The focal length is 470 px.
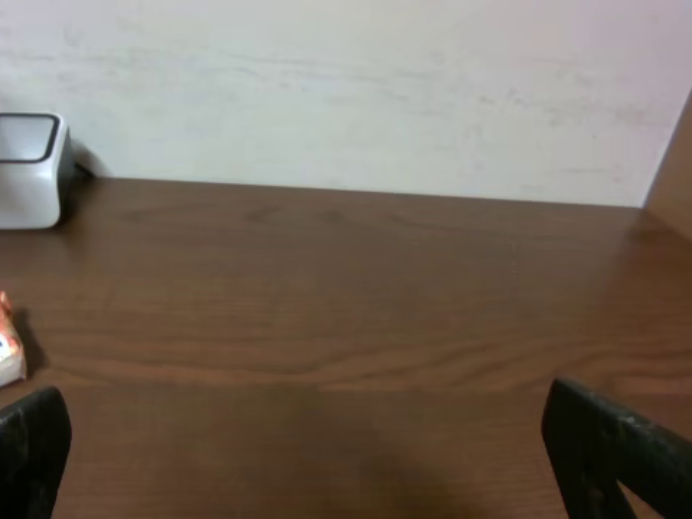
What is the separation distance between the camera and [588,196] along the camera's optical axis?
692mm

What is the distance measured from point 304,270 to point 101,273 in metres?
0.185

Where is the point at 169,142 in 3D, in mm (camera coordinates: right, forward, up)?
(-220, 560, 146)

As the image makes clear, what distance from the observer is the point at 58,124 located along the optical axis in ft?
1.535

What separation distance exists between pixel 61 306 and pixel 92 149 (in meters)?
0.277

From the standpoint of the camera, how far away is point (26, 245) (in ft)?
1.370

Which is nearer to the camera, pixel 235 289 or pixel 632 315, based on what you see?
pixel 235 289

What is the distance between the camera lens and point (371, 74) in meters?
0.560

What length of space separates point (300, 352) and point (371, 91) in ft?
1.168

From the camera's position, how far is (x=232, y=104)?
0.550 m

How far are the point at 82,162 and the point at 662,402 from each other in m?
0.632

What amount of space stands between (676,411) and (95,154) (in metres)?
0.627

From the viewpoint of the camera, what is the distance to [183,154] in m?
0.571

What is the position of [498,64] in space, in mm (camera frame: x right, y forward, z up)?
(180, 578, 234)

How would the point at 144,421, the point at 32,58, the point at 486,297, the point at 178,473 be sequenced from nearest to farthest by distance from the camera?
1. the point at 178,473
2. the point at 144,421
3. the point at 486,297
4. the point at 32,58

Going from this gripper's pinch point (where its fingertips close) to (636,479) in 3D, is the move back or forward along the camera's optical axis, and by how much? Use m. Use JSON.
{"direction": "back", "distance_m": 0.019}

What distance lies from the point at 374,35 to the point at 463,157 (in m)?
0.197

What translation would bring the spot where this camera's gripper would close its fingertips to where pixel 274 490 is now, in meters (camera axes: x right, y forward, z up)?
(-0.029, 0.157, -0.092)

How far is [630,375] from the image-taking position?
1.252 feet

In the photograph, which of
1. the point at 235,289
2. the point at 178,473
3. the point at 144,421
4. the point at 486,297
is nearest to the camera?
the point at 178,473

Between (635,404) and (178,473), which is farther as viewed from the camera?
(635,404)

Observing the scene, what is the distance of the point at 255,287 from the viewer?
413 millimetres

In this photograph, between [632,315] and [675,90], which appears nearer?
[632,315]

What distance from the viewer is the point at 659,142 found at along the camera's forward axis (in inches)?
26.21

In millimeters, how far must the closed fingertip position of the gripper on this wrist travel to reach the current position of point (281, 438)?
203

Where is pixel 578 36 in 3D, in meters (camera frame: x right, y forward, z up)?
(0.272, 0.578, 0.263)

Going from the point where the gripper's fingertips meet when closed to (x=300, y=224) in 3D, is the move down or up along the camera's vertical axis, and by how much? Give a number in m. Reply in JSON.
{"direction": "up", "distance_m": 0.074}
